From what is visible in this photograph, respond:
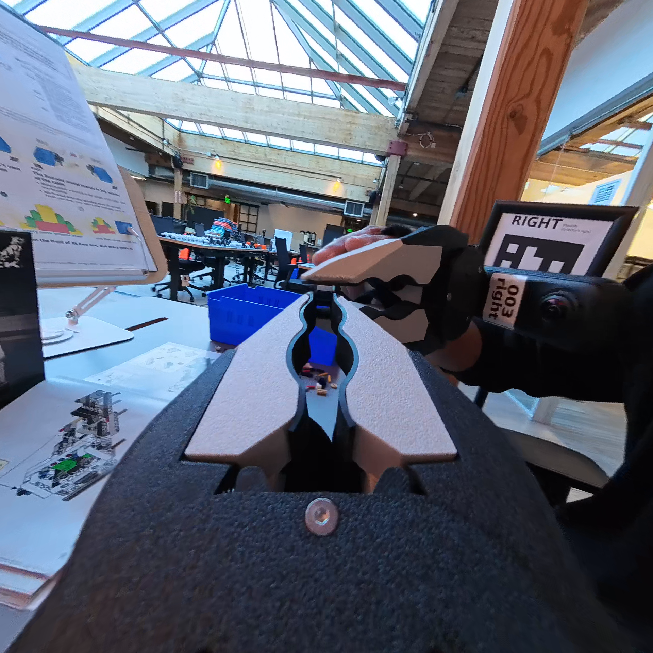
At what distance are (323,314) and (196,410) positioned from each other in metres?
0.080

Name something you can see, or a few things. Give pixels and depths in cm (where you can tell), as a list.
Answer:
- glass skylight (219, 42)
- grey table (169, 328): 61.1 cm

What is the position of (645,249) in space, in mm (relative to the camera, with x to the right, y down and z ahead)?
(2467, -599, 2122)

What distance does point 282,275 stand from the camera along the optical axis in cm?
356.8

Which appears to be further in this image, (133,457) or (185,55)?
(185,55)

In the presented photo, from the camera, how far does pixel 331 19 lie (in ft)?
15.982

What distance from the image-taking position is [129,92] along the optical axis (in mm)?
4820

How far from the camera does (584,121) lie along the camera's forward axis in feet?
7.497

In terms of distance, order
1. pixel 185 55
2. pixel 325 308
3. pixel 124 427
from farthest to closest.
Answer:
pixel 185 55
pixel 124 427
pixel 325 308

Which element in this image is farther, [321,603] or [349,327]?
[349,327]

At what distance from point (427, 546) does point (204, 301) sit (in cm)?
411.2

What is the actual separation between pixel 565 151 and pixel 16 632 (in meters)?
3.948

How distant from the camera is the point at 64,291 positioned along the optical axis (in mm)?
3036

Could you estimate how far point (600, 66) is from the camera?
2210mm

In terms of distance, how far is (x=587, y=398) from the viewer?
0.333m

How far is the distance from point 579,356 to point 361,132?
5.895m

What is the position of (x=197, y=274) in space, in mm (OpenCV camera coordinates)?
(-2244, -896, 4763)

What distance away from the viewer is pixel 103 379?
1.227 ft
